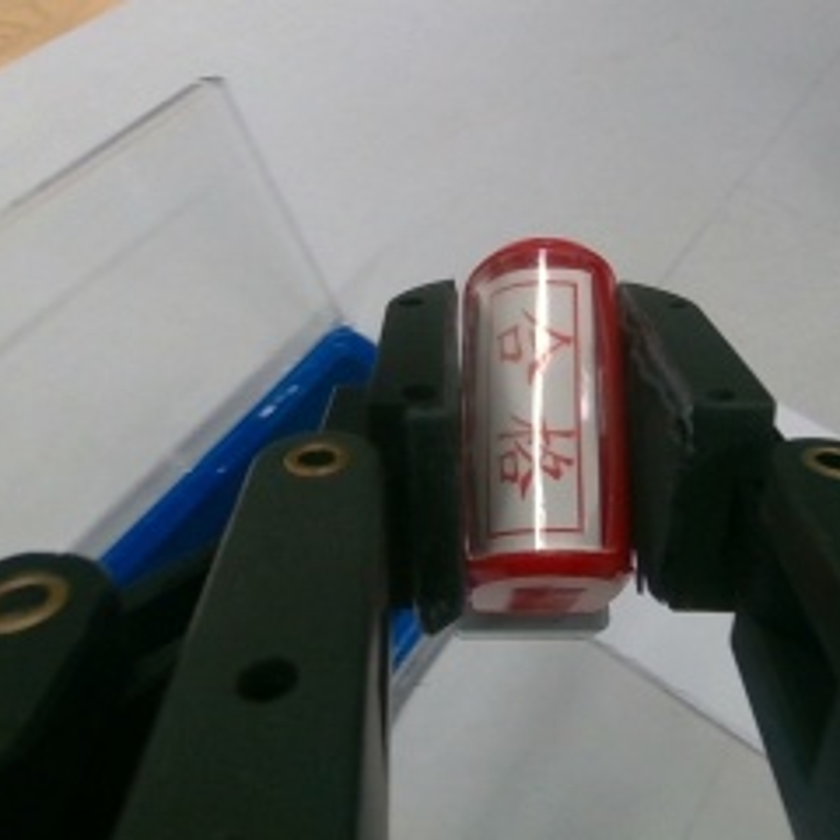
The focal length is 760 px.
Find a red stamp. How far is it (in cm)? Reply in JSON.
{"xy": [540, 428], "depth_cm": 9.9}
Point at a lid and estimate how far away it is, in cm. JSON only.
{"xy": [40, 351], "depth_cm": 22.7}
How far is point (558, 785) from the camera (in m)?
0.194
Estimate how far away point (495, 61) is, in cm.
35.7
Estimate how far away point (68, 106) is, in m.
0.327
